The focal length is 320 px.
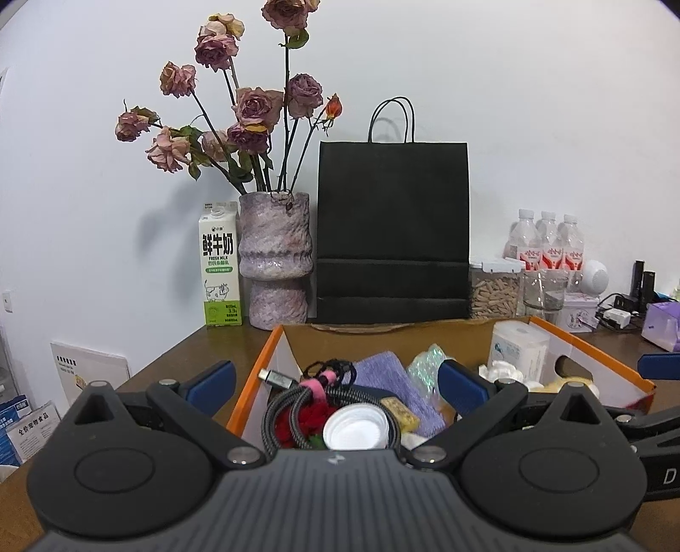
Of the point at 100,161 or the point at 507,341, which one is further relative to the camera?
the point at 100,161

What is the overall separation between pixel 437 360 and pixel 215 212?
0.465m

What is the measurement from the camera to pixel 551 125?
1.737 ft

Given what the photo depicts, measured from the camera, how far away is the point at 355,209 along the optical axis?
510 mm

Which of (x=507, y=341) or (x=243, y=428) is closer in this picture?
(x=243, y=428)

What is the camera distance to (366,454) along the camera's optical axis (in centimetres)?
5.9

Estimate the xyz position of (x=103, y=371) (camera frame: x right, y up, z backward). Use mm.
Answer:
(-719, -267, -752)

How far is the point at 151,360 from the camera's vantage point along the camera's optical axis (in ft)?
2.399

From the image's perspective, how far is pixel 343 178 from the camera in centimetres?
50.4

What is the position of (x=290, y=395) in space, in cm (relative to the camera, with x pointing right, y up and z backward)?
(-3.3, -7.7, -21.0)

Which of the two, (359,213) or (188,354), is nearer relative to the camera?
(188,354)

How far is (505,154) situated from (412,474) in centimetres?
68.3

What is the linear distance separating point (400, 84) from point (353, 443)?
0.643m

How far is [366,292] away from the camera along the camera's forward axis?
525 mm

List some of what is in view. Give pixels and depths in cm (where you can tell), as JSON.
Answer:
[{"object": "milk carton", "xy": [219, 267], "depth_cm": 55.7}, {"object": "purple cloth", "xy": [382, 374], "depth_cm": 32.7}, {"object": "white round lid", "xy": [354, 431], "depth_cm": 18.2}, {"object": "coiled braided cable", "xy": [289, 403]}, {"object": "white rectangular container", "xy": [519, 348], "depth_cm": 26.1}, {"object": "black paper bag", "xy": [393, 231], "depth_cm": 50.8}]

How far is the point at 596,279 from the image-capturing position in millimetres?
521

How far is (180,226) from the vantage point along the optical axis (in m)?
0.655

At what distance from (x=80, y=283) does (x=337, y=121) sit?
2.755 ft
